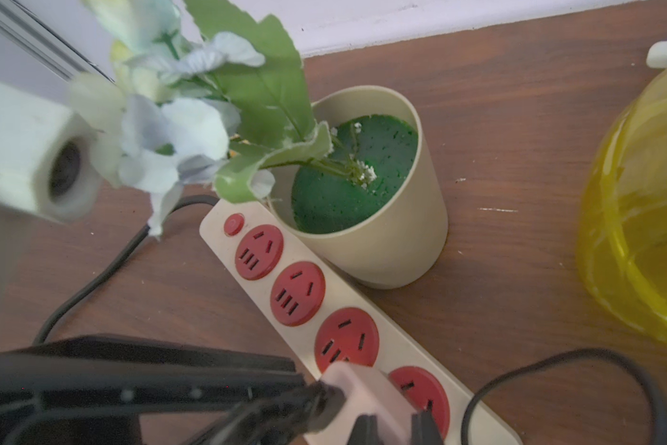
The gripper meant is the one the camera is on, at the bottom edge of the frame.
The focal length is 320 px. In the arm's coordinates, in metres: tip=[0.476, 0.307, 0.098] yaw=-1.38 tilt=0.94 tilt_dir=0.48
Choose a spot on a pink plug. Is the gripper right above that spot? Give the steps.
Pink plug: pixel (372, 393)
Going straight down, the gripper lands at: (390, 430)
Gap right in the image ~ -0.008 m
Gap up in the image ~ 0.011 m
Image right, in the arm's axes = (cos(yaw), sin(yaw)) = (cos(-1.38), sin(-1.38)) = (0.190, -0.982)
Image up, in the arm's axes = (-sin(yaw), cos(yaw)) = (0.982, 0.190)
Move = gap right * image right + gap up * image up = -0.008 * (0.190, -0.982) + 0.011 * (0.982, 0.190) = (0.009, 0.010) m
New position = tip + move = (0.476, 0.307) + (0.009, 0.010) = (0.485, 0.317) m
Length of the move = sqrt(0.009**2 + 0.010**2) = 0.013 m
Lined up (within 0.02 m)? 0.013 < 0.02, so yes
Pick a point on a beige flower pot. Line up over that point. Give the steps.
Beige flower pot: pixel (372, 230)
Going straight down, the gripper lands at: (390, 430)
Gap right in the image ~ -0.013 m
Gap up in the image ~ 0.076 m
Image right, in the arm's axes = (cos(yaw), sin(yaw)) = (cos(-1.38), sin(-1.38)) = (0.190, -0.982)
Image up, in the arm's axes = (-sin(yaw), cos(yaw)) = (0.982, 0.190)
Move = gap right * image right + gap up * image up = -0.013 * (0.190, -0.982) + 0.076 * (0.982, 0.190) = (0.072, 0.027) m
New position = tip + move = (0.476, 0.307) + (0.072, 0.027) = (0.548, 0.334) m
Length of the move = sqrt(0.072**2 + 0.027**2) = 0.077 m
Lined up already (within 0.02 m)? 0.077 >= 0.02, so no
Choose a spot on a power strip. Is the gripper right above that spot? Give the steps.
Power strip: pixel (297, 292)
Going straight down, the gripper lands at: (390, 430)
Gap right in the image ~ -0.079 m
Gap up in the image ~ 0.065 m
Image right, in the arm's axes = (cos(yaw), sin(yaw)) = (cos(-1.38), sin(-1.38)) = (0.190, -0.982)
Image up, in the arm's axes = (-sin(yaw), cos(yaw)) = (0.982, 0.190)
Move = gap right * image right + gap up * image up = -0.079 * (0.190, -0.982) + 0.065 * (0.982, 0.190) = (0.049, 0.090) m
New position = tip + move = (0.476, 0.307) + (0.049, 0.090) = (0.525, 0.397) m
Length of the move = sqrt(0.049**2 + 0.090**2) = 0.102 m
Lined up (within 0.02 m)? 0.102 >= 0.02, so no
